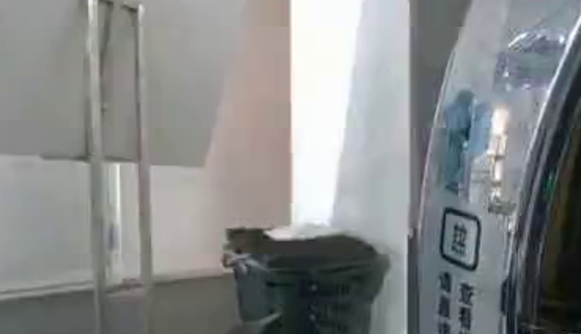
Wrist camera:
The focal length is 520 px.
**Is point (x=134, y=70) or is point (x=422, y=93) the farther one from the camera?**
That's point (x=134, y=70).

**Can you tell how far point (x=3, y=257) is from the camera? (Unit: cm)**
Depth: 325 centimeters.

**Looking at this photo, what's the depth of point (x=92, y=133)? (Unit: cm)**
128 centimeters, roughly.

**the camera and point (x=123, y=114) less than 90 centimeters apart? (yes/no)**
no

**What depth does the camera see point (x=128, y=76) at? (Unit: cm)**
It's 137 centimeters away.

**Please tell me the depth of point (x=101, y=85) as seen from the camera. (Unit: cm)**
133 centimeters, roughly.

